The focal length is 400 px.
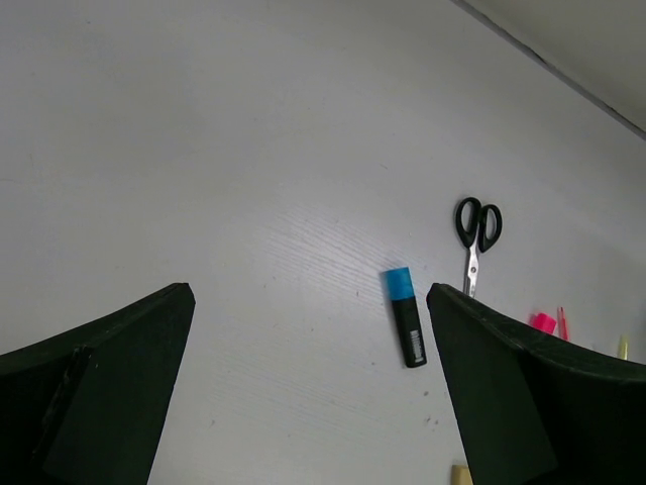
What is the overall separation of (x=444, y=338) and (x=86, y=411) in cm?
10.4

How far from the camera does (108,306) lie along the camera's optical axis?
0.333 meters

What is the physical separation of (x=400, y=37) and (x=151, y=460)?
1.677 ft

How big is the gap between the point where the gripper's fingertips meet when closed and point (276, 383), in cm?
25.0

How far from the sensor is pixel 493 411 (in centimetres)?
9.5

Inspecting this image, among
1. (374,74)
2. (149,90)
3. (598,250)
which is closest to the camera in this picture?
(149,90)

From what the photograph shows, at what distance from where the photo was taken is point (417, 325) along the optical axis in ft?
1.361

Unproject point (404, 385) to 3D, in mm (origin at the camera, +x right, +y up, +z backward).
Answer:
(82, -144, -414)

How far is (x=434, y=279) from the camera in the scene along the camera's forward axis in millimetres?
447

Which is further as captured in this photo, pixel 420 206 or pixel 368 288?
pixel 420 206

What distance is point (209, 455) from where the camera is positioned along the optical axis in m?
0.341

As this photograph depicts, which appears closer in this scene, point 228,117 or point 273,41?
point 228,117

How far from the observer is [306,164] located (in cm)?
41.5

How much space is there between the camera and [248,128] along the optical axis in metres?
0.400

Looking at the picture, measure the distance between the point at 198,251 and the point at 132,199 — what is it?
73mm

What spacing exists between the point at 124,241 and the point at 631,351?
643mm

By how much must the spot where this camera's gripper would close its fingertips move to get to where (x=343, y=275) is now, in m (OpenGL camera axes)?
(0.024, -0.012, -0.261)

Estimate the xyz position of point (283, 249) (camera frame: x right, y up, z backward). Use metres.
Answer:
(-0.042, -0.001, -0.392)

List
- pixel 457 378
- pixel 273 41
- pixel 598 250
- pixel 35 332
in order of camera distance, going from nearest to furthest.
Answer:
pixel 457 378, pixel 35 332, pixel 273 41, pixel 598 250

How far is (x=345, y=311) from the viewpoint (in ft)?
1.327

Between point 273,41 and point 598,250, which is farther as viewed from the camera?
point 598,250

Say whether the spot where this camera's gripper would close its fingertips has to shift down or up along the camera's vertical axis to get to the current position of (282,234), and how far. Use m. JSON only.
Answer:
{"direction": "up", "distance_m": 0.029}

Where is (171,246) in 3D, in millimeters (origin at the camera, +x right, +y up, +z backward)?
(-140, 2, -357)

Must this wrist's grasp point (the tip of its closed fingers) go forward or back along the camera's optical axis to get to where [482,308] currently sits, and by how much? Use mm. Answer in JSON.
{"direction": "back", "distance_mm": 37}

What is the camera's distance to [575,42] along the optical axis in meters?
0.551

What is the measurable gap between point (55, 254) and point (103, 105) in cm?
14.0

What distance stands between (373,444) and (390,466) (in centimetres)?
2.9
